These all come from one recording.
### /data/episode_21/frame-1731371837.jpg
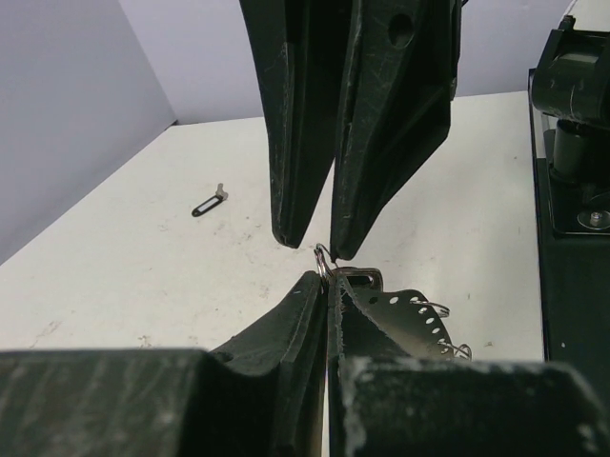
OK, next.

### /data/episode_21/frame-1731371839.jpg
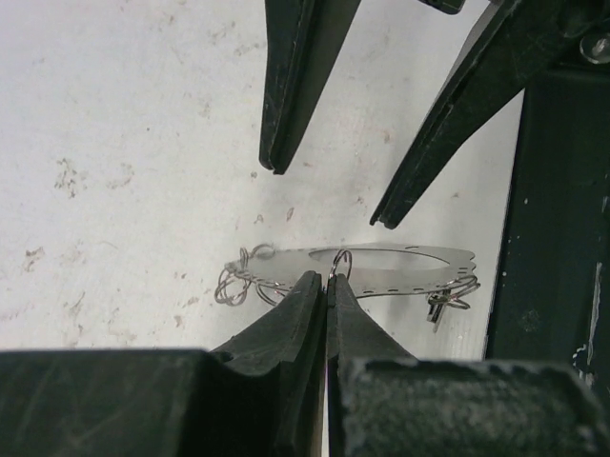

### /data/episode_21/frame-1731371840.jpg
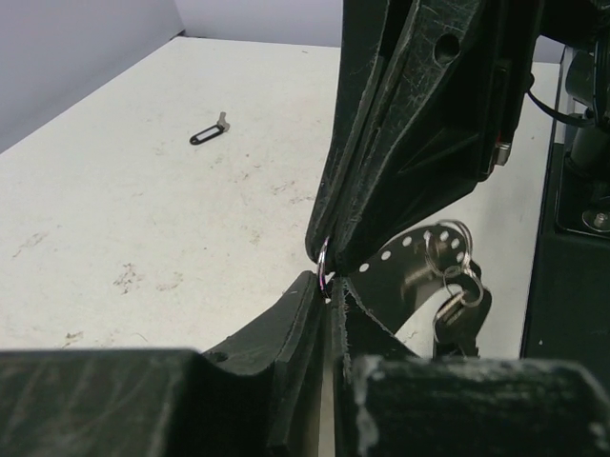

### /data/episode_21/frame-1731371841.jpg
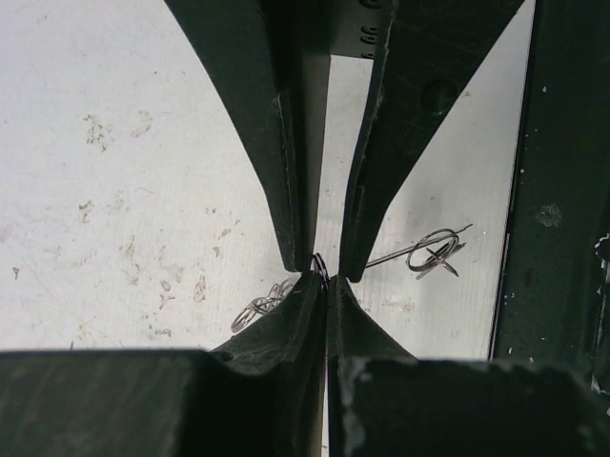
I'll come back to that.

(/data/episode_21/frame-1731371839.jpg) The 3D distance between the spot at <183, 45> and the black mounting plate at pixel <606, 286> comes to 393 millimetres.
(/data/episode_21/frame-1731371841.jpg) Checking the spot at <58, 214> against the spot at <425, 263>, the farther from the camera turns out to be the spot at <58, 214>.
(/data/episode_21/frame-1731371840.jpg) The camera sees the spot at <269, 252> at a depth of 400 millimetres.
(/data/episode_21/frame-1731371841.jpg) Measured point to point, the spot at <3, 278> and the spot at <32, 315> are 47 millimetres apart.
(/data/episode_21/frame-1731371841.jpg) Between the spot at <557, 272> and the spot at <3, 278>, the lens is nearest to the spot at <557, 272>.
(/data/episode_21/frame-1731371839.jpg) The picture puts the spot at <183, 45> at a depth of 379 millimetres.
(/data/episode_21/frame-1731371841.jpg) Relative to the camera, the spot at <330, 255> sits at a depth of 312 millimetres.
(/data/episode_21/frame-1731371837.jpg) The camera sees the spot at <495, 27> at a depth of 611 millimetres.
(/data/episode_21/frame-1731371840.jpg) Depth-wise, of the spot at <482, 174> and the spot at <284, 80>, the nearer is the spot at <482, 174>.
